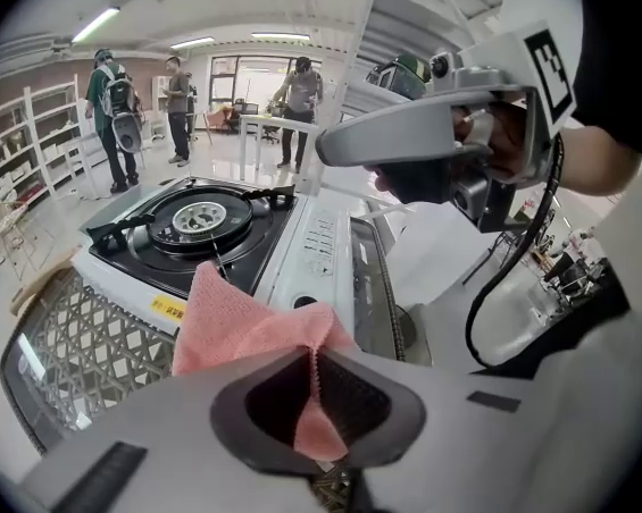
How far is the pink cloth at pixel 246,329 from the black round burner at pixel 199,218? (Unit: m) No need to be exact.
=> About 0.17 metres, straight-line.
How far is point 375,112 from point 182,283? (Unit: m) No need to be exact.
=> About 0.18 metres, straight-line.
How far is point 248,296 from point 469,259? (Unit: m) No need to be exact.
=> About 0.80 metres, straight-line.
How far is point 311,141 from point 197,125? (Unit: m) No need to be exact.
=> About 2.91 metres, straight-line.
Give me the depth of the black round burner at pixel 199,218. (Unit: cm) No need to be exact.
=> 19 centimetres or so.
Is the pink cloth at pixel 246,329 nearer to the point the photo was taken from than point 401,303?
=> Yes
